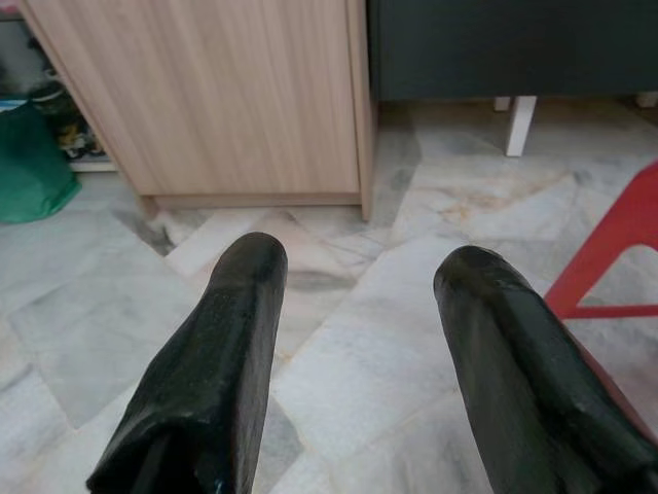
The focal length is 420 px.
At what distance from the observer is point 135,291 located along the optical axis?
0.909m

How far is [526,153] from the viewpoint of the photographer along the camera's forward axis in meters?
1.101

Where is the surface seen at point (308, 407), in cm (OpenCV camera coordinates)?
(-3.6, 26.5, 69.7)

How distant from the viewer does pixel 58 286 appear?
3.093 feet

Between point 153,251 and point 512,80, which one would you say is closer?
point 512,80

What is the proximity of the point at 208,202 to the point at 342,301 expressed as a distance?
0.433 m

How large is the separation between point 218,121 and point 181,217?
328 millimetres

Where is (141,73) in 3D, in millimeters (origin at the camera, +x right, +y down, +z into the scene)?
(-353, -327, 774)

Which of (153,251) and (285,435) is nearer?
(285,435)

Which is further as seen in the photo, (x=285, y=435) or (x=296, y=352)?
(x=296, y=352)

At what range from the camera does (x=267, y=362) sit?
0.286 feet

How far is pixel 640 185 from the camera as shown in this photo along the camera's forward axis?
393mm

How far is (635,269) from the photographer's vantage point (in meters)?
0.823

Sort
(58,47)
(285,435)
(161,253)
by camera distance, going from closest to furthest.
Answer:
(285,435), (58,47), (161,253)

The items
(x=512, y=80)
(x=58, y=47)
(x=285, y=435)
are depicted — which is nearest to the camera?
(x=285, y=435)

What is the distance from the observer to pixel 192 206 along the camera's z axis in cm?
105.0

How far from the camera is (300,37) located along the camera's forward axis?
693 mm

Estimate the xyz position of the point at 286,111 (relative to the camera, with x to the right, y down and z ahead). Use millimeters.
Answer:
(-84, -262, 798)

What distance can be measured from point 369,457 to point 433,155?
2.610ft

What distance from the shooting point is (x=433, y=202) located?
1.009 meters

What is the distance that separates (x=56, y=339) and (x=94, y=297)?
0.108 meters

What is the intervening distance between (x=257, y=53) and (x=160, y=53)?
17.8 centimetres

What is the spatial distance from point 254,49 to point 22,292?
755 mm
